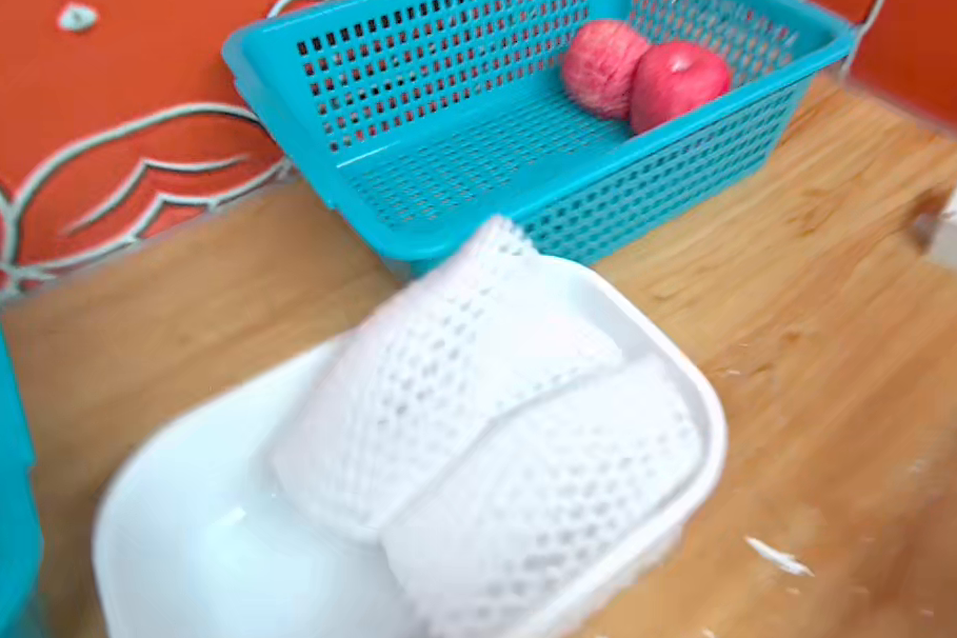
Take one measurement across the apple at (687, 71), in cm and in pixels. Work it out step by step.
True size ~ 6.8 cm
Opposite edges: (631, 100), (719, 55)
Size in pixels = sqrt((719 - 631)**2 + (100 - 55)**2) = 99 px
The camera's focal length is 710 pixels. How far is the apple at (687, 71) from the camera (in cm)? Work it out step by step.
Distance = focal length * true size / size in pixels = 710 * 6.8 / 99 = 48.8 cm
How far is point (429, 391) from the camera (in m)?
0.31
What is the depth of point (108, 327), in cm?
43.4
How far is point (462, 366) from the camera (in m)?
0.31
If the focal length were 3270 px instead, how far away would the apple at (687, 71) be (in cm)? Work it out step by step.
Distance = focal length * true size / size in pixels = 3270 * 6.8 / 99 = 224.6 cm
